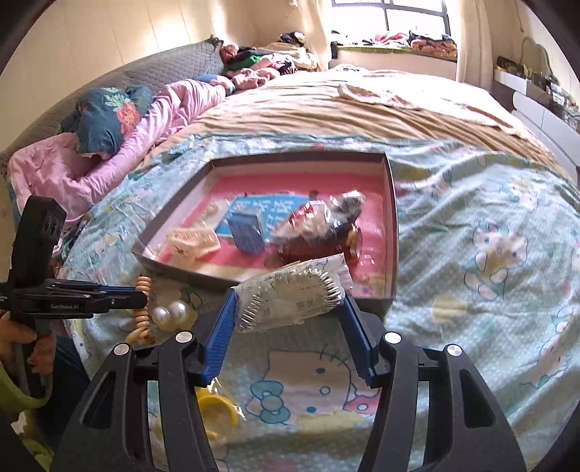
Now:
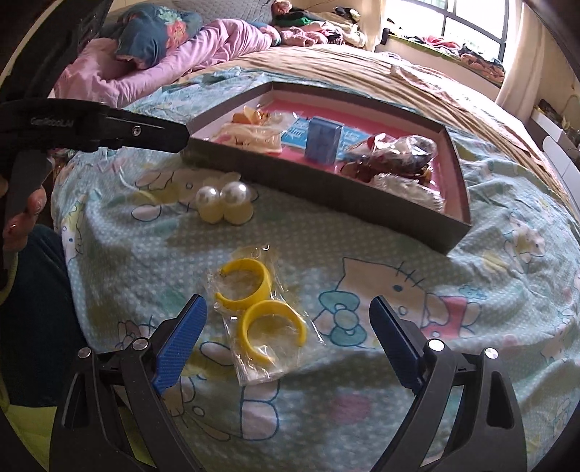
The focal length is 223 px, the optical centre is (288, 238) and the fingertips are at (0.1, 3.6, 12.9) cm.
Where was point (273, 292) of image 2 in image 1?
[211, 390]
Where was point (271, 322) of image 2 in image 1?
[212, 410]
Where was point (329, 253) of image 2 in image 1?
[257, 348]
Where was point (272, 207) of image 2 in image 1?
[212, 312]
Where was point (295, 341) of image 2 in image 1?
[230, 423]
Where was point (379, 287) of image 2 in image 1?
[301, 372]
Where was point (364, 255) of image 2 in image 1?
[288, 344]
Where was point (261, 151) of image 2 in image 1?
[201, 254]
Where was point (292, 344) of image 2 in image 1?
[229, 424]
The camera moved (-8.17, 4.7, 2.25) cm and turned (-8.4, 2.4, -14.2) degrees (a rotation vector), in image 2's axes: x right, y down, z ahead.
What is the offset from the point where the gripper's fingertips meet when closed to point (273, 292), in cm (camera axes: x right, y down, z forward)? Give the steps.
Same point in image 1: (211, 390)
Lens distortion: too large to triangulate
Depth by eye ≈ 14.0 cm
Right of the camera = (x - centre x) * depth / focal length = (273 - 288) * 14.0 / 223 = -0.9 cm
Down from the camera = (y - centre y) * depth / focal length = (292 - 238) * 14.0 / 223 = 3.4 cm
From the fingertips = (right, down, depth) - fingertips = (-0.9, 3.4, 14.0) - (0.1, 3.6, 12.9) = (-1.0, -0.2, 1.1) cm
Would the fingertips close on that exact spot? maybe
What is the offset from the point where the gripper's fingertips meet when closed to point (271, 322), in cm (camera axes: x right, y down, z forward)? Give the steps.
Same point in image 1: (212, 410)
Lens distortion: too large to triangulate
Depth by eye ≈ 12.0 cm
Right of the camera ≈ -1.0 cm
Down from the camera ≈ 4.8 cm
From the fingertips = (right, down, depth) - fingertips = (-1.0, 4.8, 12.0) - (0.1, 3.6, 12.9) = (-1.1, 1.2, -0.9) cm
Would the fingertips close on that exact spot? yes
